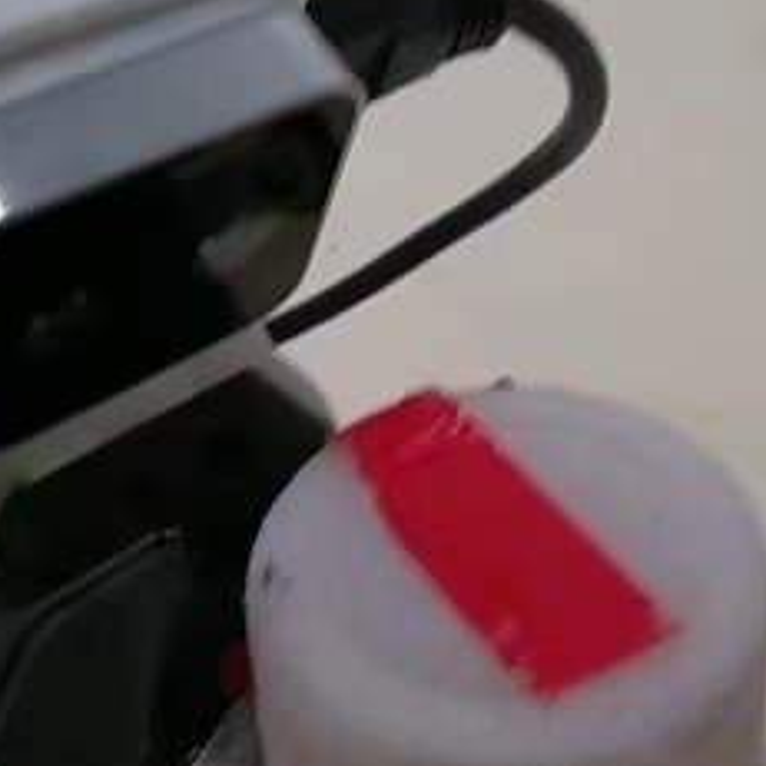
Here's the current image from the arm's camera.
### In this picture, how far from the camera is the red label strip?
About 10.0 cm from the camera.

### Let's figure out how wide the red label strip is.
1.2 cm or so.

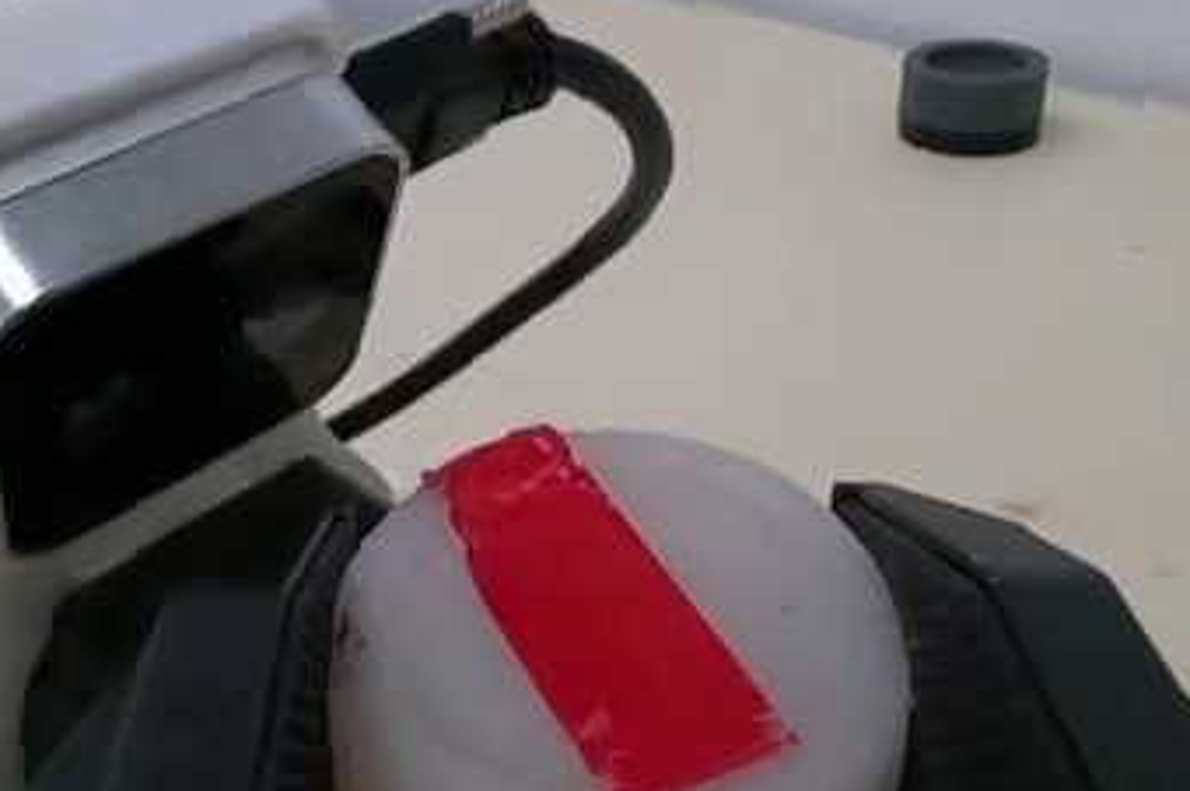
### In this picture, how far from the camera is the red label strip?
About 8.1 cm from the camera.

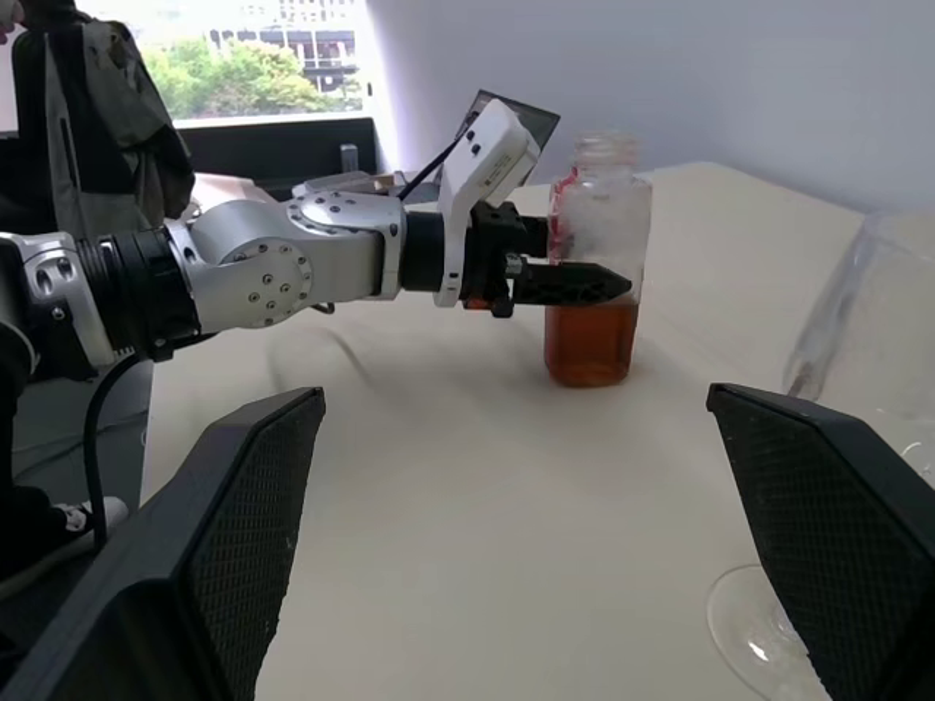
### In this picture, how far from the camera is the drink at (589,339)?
About 37.2 cm from the camera.

